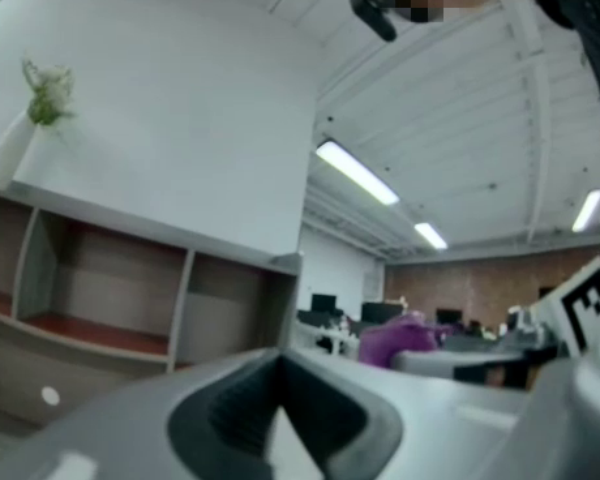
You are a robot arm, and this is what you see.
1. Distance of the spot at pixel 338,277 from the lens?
approximately 443.5cm
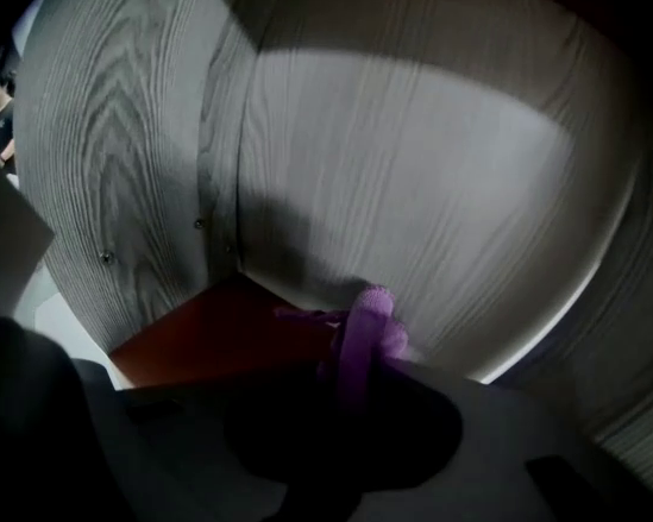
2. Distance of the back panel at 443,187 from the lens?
approximately 7.2cm
